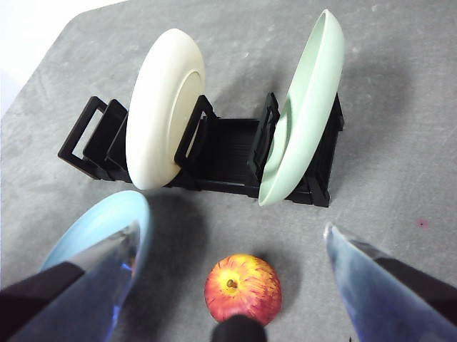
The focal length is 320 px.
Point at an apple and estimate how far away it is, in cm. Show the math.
Pixel: (243, 288)
Edges: (205, 285), (281, 291)
Apparent size = sqrt((281 - 205)^2 + (291 - 285)^2) = 76 px
Real size ≈ 7.4 cm
Distance = focal length * real size / apparent size = 320 * 7.4 / 76 = 31.2 cm
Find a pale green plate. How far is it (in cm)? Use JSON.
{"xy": [303, 107], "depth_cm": 23.7}
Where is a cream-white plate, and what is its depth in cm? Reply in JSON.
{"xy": [165, 107], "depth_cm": 32.6}
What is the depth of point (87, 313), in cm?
9.2
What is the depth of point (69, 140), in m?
0.502
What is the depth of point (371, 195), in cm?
35.2
